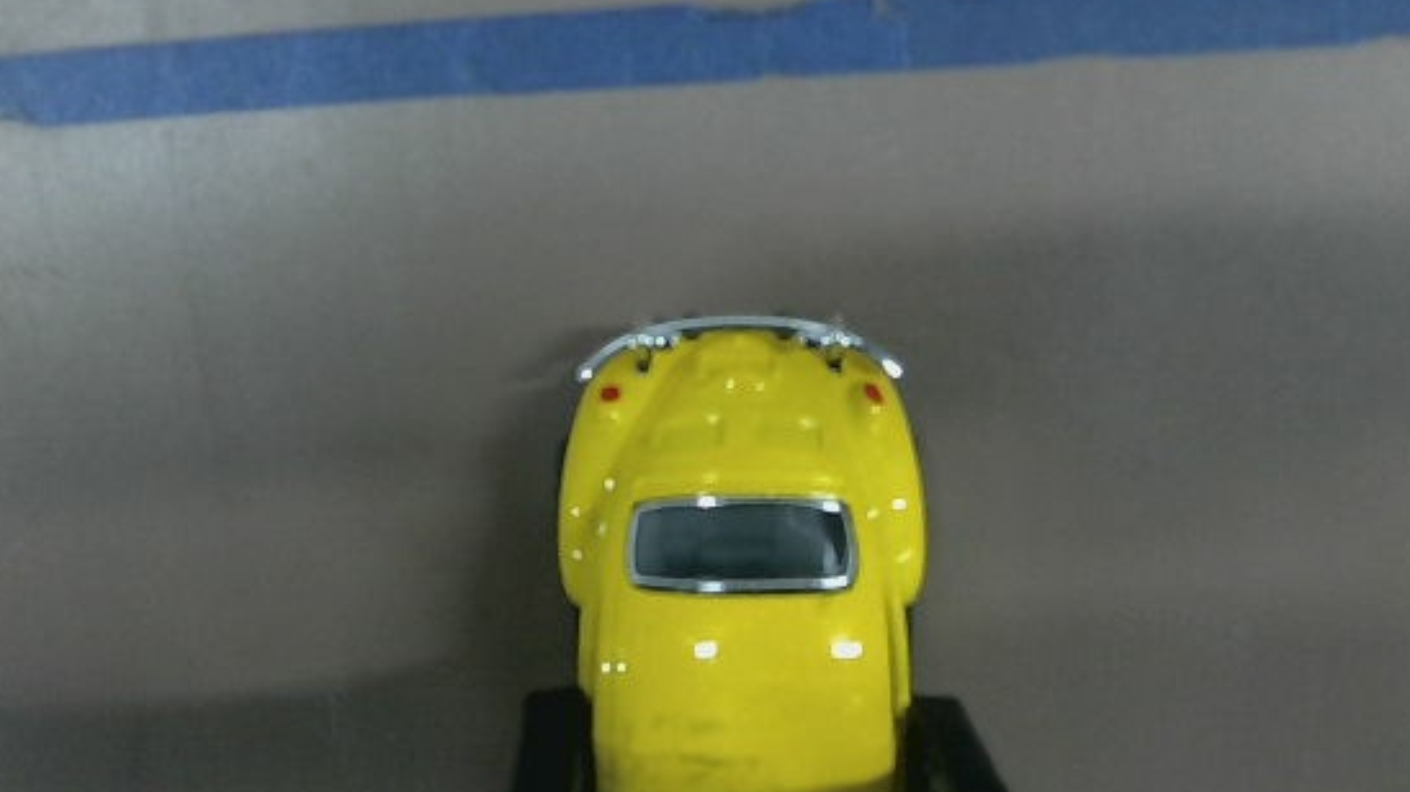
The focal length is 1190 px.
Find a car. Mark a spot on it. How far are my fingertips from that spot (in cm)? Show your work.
Where the fingertips would meet: pixel (739, 768), depth ≈ 16.0 cm
Car: pixel (744, 572), depth ≈ 13.7 cm
Forward = object depth - fingertip depth = 13.7 - 16.0 = -2.3 cm
Right of the fingertips ≈ -0.1 cm
Down from the fingertips ≈ -3.1 cm
Distance = √(forward² + right² + down²) = √((-2.3)² + (-0.1)² + (-3.1)²) = 3.9 cm
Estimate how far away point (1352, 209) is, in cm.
15.9
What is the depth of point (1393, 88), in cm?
15.6
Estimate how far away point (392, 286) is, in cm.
17.0
